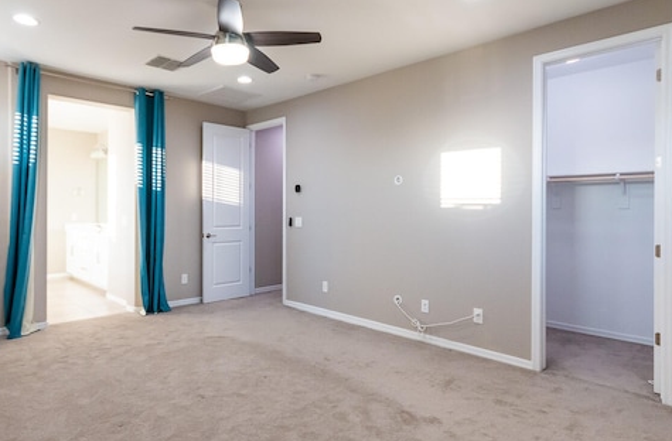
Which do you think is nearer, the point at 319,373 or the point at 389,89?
the point at 319,373

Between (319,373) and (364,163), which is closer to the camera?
(319,373)

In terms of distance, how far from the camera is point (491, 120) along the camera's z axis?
3.77 meters

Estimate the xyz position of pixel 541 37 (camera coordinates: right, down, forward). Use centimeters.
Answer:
(164, -149, 350)

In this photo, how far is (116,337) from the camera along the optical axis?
3887 mm

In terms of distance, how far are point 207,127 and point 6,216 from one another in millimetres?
2604

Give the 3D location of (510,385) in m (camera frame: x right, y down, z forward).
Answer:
(1.28, 1.24, 3.17)

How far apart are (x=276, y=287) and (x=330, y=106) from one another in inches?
121

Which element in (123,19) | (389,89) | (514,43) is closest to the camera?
(123,19)

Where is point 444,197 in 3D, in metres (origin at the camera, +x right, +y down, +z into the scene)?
(1.04, -0.22, 4.07)

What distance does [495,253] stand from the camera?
12.3ft

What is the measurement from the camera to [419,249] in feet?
13.9

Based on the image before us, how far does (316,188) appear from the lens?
5.18 meters

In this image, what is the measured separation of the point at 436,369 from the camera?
11.2 feet

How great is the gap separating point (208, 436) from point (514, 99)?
3471 mm

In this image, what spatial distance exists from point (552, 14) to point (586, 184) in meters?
2.19

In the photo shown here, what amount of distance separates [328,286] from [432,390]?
222 centimetres

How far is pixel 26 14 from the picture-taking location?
289 centimetres

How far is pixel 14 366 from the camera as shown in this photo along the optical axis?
9.95 feet

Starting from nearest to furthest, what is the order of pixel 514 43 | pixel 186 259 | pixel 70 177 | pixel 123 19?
pixel 123 19
pixel 514 43
pixel 186 259
pixel 70 177

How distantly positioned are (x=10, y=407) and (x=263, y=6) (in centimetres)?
325

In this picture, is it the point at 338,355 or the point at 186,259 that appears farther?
the point at 186,259

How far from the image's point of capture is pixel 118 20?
10.0 ft
